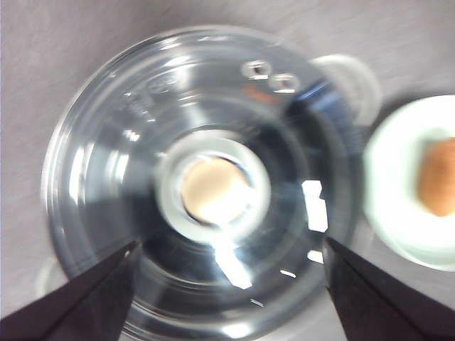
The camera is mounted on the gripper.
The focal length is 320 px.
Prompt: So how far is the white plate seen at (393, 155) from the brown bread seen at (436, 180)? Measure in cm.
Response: ~5.5 cm

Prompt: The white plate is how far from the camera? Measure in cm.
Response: ~39.9 cm

